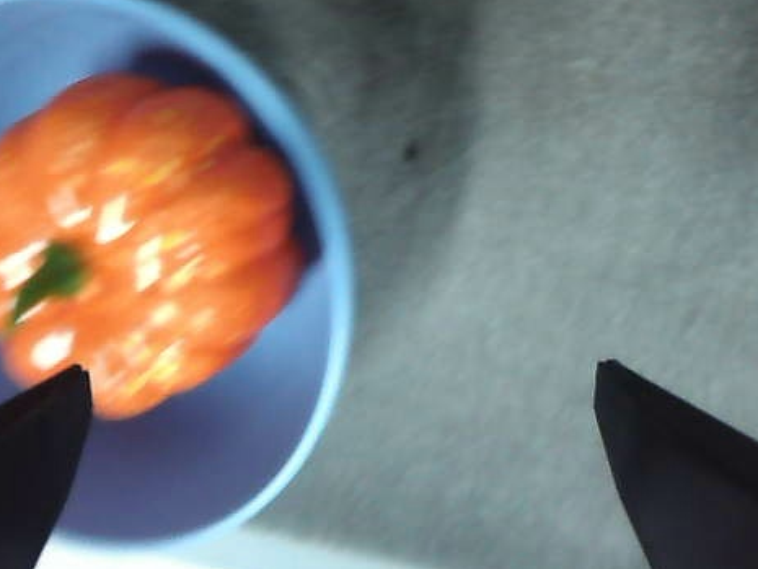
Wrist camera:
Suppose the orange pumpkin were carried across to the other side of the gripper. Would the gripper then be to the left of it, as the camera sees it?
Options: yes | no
yes
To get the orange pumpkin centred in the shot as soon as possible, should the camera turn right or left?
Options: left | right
left
